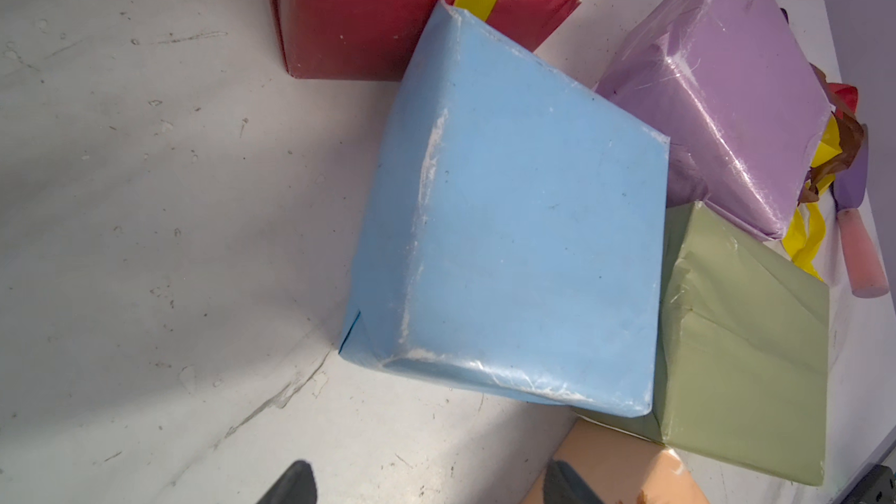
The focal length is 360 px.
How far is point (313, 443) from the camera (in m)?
0.175
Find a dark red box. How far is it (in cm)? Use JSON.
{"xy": [354, 14], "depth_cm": 14.4}
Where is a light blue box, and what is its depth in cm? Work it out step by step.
Pixel: (509, 259)
Endpoints: (491, 392), (551, 67)
Size in the image = √((551 - 491)² + (392 - 67)²) = 330 px
Physical size ≈ 12.8 cm
Distance = focal length · physical size / size in the image = 360 · 12.8 / 330 = 14.0 cm
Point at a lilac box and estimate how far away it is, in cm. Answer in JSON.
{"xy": [710, 74], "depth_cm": 20.1}
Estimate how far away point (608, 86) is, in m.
0.221
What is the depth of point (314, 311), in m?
0.180
